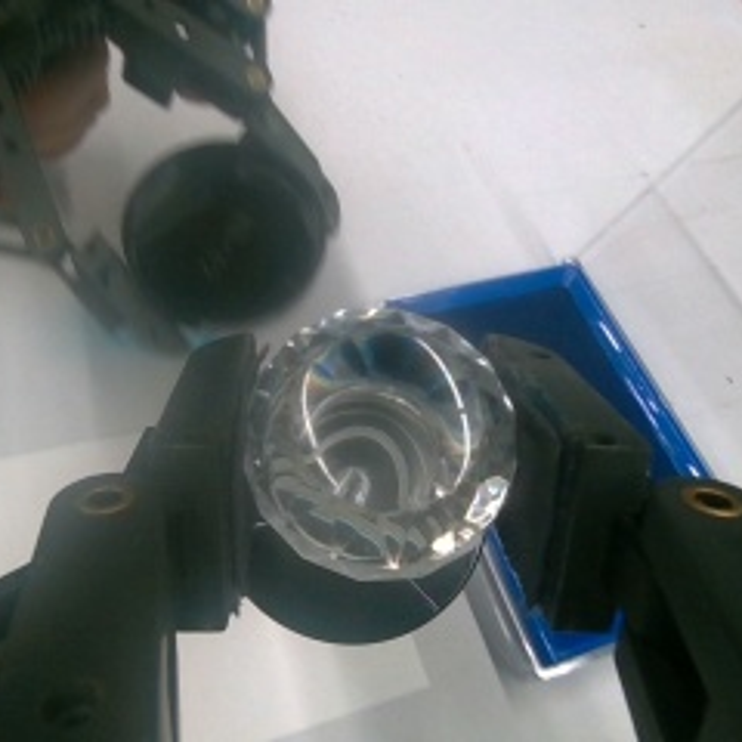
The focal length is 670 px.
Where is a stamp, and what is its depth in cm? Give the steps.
Pixel: (378, 443)
Opposite edges: (380, 310), (380, 579)
Span in the image = 579 - 310 = 269 px
Actual span ≈ 3.5 cm
Distance = focal length * actual span / span in the image = 670 * 3.5 / 269 = 8.7 cm
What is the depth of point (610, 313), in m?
0.258
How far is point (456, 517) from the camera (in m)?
0.083
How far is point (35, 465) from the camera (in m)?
0.224
